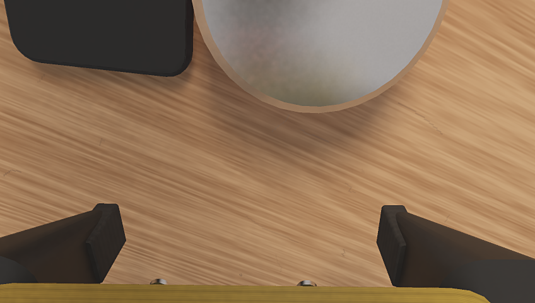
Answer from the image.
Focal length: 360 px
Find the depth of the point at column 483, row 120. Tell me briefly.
Depth: 17.1 cm.
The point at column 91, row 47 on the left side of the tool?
Yep.
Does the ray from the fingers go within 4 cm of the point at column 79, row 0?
Nope.
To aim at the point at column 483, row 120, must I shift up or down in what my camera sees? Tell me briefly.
Camera frame says up.
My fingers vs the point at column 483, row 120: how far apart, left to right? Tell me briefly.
Estimate: 10.7 cm right.
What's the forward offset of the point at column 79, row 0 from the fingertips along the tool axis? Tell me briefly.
It's 4.0 cm.
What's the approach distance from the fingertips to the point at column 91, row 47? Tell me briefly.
The point at column 91, row 47: 4.0 cm.
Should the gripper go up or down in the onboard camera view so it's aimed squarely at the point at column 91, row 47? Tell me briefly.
Up, in the image.
